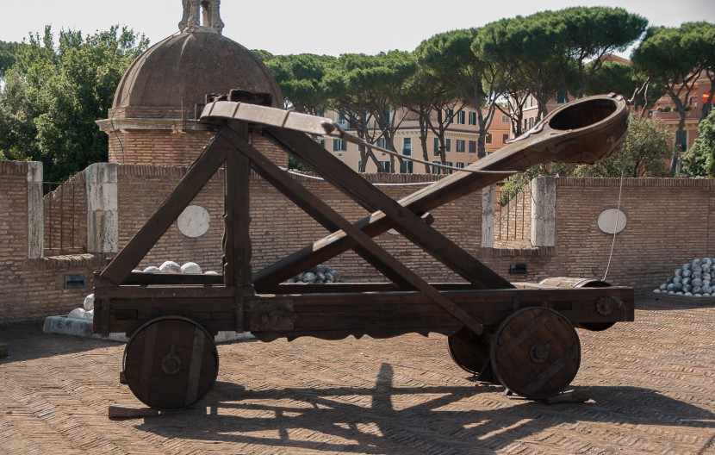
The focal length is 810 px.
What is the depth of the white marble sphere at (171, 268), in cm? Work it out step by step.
Edge pixels: (158, 267), (180, 268)
Actual span: about 28.3 cm
Span in the image = sqrt((180 - 158)^2 + (268 - 267)^2) = 22 px
Depth = focal length * actual span / span in the image = 810 * 28.3 / 22 = 1042.0 cm
